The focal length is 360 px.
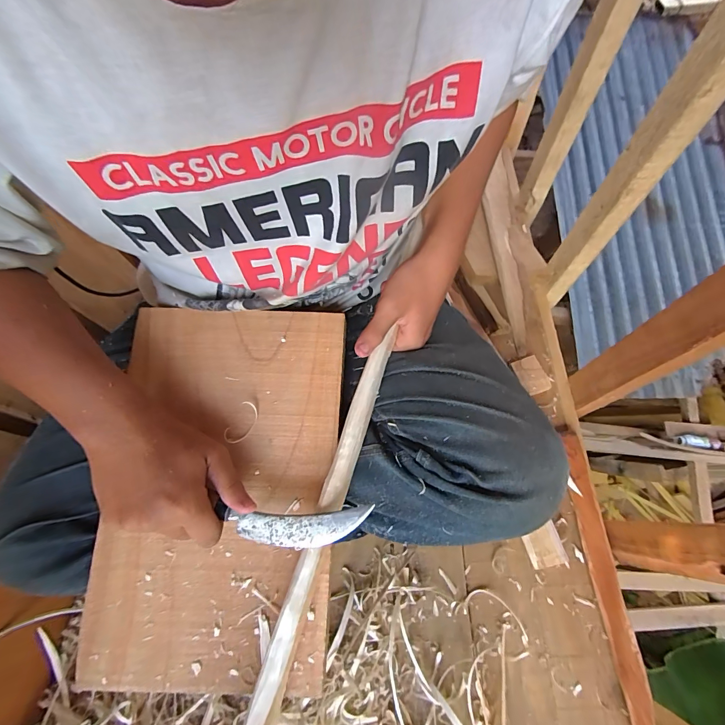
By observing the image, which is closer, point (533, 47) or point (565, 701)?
point (533, 47)

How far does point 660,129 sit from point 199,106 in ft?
1.444

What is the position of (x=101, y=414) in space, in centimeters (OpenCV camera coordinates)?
(-19.5, 4.0, 27.1)

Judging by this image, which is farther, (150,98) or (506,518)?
(506,518)

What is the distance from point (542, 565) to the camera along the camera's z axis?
0.436 m

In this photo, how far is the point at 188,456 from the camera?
0.279 meters

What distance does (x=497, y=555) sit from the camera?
0.453 metres

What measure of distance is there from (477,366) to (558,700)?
0.405 m

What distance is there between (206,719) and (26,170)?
0.552 meters

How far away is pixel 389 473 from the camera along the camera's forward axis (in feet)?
1.015

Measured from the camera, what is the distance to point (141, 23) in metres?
0.164

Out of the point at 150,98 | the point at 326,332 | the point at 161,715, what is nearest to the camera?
the point at 150,98

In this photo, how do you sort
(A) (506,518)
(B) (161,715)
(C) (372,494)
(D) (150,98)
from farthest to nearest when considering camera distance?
(B) (161,715) > (C) (372,494) > (A) (506,518) > (D) (150,98)

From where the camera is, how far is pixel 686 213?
1.537 m

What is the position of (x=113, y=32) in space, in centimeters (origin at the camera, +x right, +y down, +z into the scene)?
(-11.1, -14.7, 16.7)

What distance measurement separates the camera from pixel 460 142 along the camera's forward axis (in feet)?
0.806

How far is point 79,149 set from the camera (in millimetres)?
208

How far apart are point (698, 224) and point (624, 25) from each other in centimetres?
154.6

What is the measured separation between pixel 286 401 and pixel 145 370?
14.0 cm

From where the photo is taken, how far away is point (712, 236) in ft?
4.870

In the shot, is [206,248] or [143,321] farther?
[143,321]

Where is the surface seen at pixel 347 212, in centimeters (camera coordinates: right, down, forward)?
(-1.0, -10.7, 26.0)

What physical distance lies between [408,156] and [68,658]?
0.668 metres
